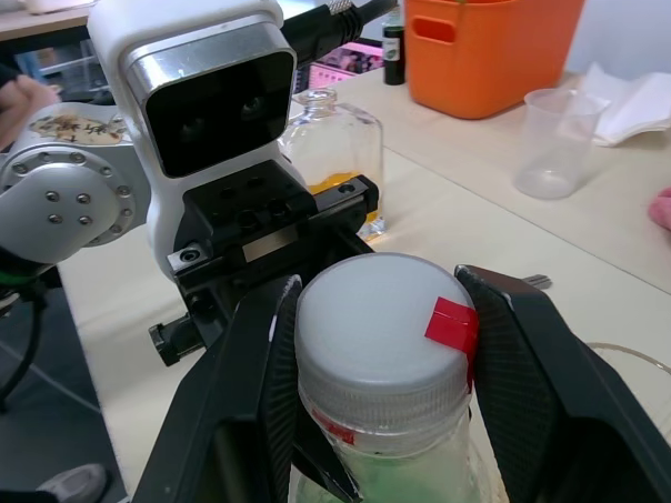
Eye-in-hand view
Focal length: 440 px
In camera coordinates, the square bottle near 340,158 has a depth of 34.8 cm.
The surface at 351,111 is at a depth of 34.6 cm.
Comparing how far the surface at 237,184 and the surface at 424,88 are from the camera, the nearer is the surface at 237,184.
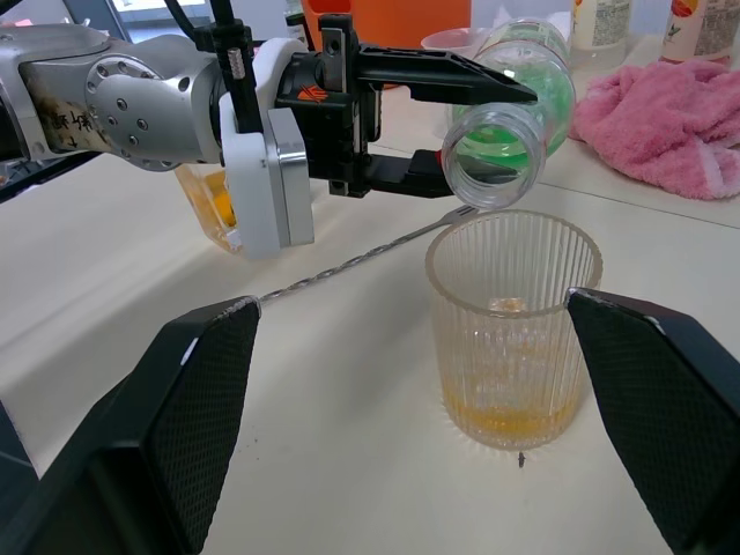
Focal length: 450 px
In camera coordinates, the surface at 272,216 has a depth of 17.1 cm.
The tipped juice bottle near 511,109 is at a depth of 19.3 cm.
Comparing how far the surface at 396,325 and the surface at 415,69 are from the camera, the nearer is the surface at 415,69.
